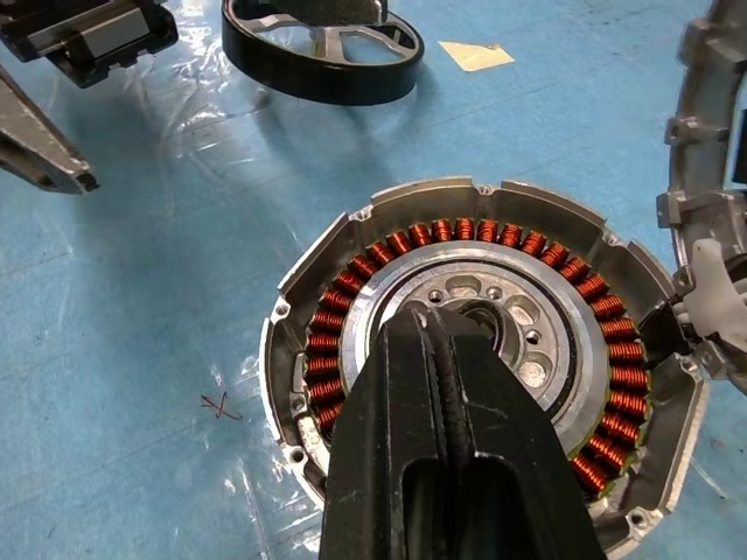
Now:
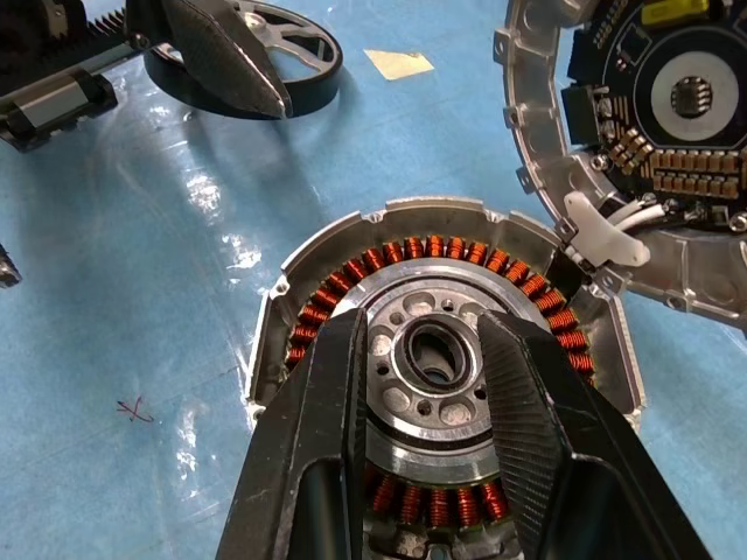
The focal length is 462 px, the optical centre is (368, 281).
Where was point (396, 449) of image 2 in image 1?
hidden
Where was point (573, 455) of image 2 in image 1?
on the gripper
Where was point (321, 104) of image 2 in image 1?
[403, 92]
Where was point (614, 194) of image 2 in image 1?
out of view
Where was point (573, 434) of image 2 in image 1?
on the gripper
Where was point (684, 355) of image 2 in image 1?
out of view
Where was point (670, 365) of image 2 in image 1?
out of view
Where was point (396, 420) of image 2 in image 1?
hidden
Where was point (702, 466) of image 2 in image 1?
out of view
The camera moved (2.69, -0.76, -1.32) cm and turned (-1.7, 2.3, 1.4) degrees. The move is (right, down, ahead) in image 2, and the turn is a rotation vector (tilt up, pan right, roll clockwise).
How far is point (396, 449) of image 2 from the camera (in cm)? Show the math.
Same point in image 1: hidden, so can't triangulate
Estimated depth ≈ 9.7 cm
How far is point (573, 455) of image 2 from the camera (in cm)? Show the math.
Same point in image 1: it moves with the camera, so can't triangulate
Estimated depth ≈ 6.0 cm
